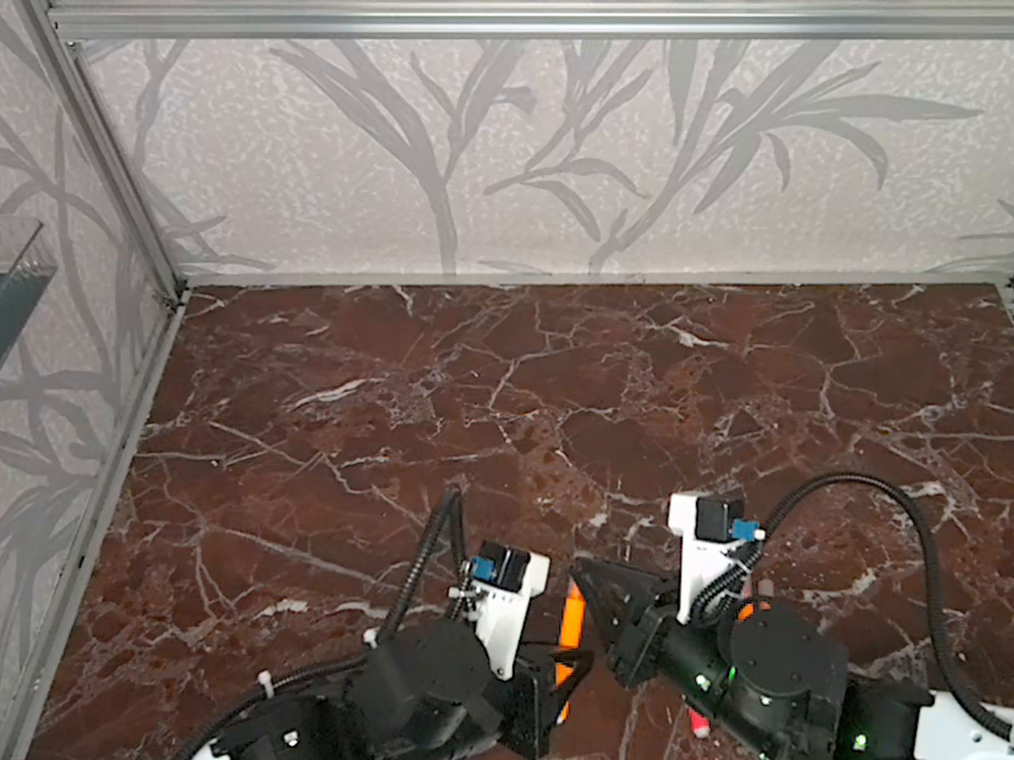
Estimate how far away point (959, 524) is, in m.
1.00
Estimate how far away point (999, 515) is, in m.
1.01
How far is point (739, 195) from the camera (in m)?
1.18
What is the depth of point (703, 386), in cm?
113.0
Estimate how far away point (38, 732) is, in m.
0.86
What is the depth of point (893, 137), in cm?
111.4
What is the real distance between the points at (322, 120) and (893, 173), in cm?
72.1
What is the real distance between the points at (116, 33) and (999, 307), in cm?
114.3
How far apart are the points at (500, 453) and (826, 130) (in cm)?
56.1
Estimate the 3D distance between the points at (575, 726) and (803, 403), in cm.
48.1
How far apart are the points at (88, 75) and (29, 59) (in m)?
0.06
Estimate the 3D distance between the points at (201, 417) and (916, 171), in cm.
95.0
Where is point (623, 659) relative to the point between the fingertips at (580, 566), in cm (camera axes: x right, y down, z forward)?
2.9, 4.9, -7.6
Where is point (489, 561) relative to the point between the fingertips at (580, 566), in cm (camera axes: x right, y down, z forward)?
-6.7, -2.0, -7.0
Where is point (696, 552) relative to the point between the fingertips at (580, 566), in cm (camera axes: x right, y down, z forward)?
8.2, -2.6, -7.2
